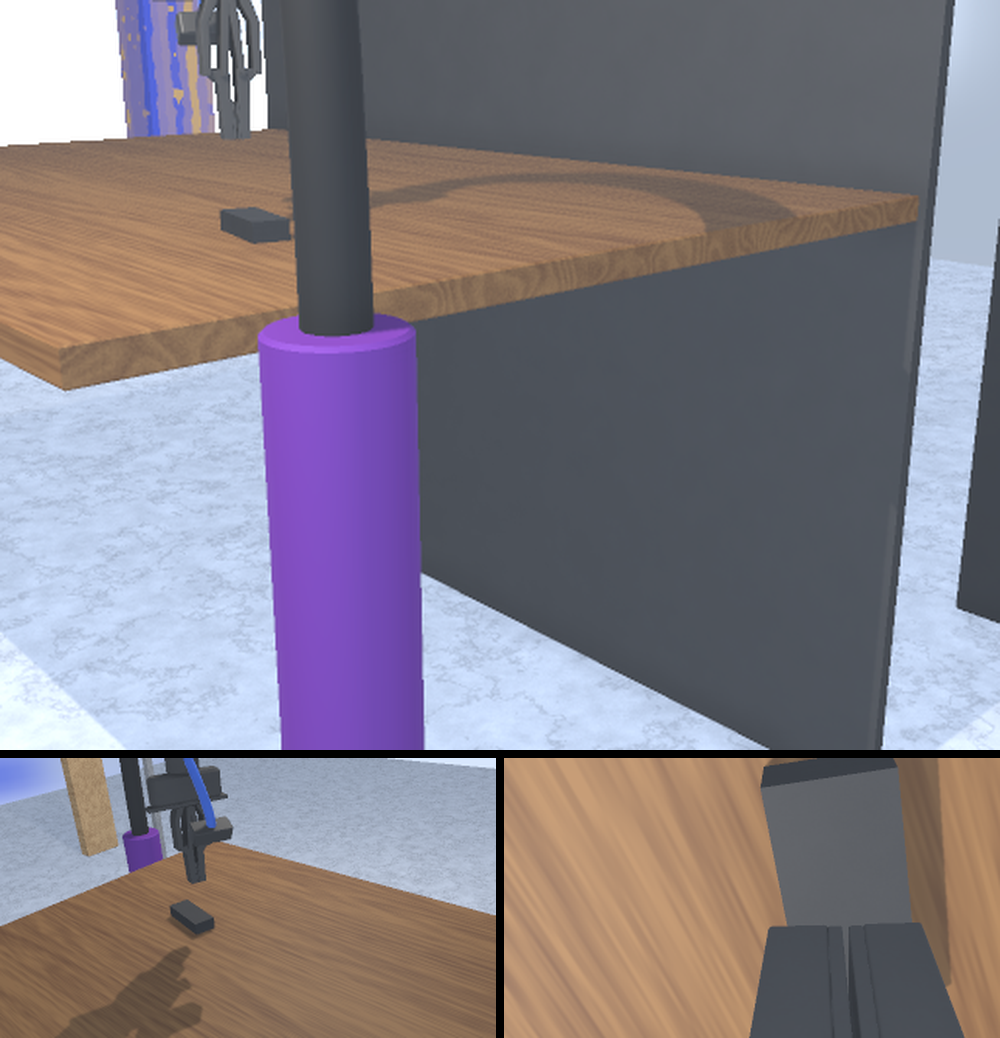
Operator: How far would I have to move to get from the block @ <839, 841> to the surface at <710, 1020> in a straight line?
Robot: 9 centimetres
Operator: For the surface at <742, 897> and the block @ <839, 841>, which is farther from the camera?
Robot: the surface at <742, 897>
Operator: Is the gap between the camera and the surface at <710, 1020> smaller than 10 centimetres?
Robot: no
Operator: what is distance of the surface at <670, 774> to the camera
Robot: 18 centimetres
